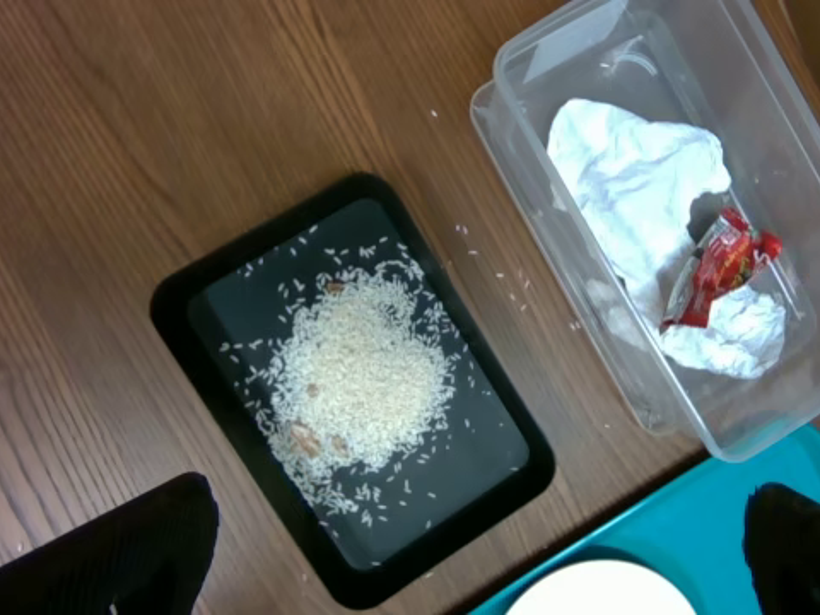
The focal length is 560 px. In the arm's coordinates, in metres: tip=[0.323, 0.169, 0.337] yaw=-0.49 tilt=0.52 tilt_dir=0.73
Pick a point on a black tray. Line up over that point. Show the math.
Black tray: at (217, 301)
Going straight down, the gripper lands at: (397, 367)
Gap right in the picture ≈ -0.133 m
Gap up in the picture ≈ 0.048 m
Picture right, in the arm's axes = (cos(yaw), sin(yaw)) = (cos(-0.49), sin(-0.49)) = (0.882, -0.471)
Picture up, in the arm's axes = (-sin(yaw), cos(yaw)) = (0.471, 0.882)
Move = gap right * picture right + gap up * picture up = -0.133 * (0.882, -0.471) + 0.048 * (0.471, 0.882) = (-0.095, 0.105) m
Target = tip + move = (0.323, 0.169) + (-0.095, 0.105) = (0.228, 0.274) m
Length of the move = sqrt((-0.095)^2 + 0.105^2) = 0.142 m
Lined up before the move (within 0.02 m)? 0.142 >= 0.02, so no
